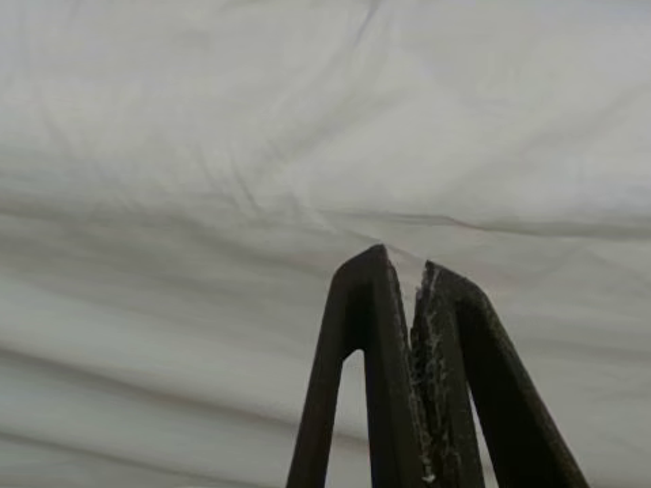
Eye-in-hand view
Tell me the distance between the camera and the point at column 143, row 295.
1) 23.9cm
2) 38.2cm
2
Let me know the depth of the hanging white linen at column 290, row 245.
1) 35.3cm
2) 7.5cm
3) 16.3cm
1
What's the distance from my viewpoint to the point at column 124, row 113?
1) 170.6cm
2) 35.2cm
3) 16.0cm
4) 77.5cm
2
Estimate how far from the lens the point at column 326, row 131 is.
1) 72.0cm
2) 148.8cm
3) 34.9cm
4) 307.5cm
3
Using depth, how far is the point at column 16, row 148 from the hanging white linen at column 290, row 245?
1) 5.6cm
2) 11.3cm
2
For this image, determine the depth of the point at column 80, row 93.
1) 35.6cm
2) 61.1cm
3) 104.8cm
4) 20.7cm
1
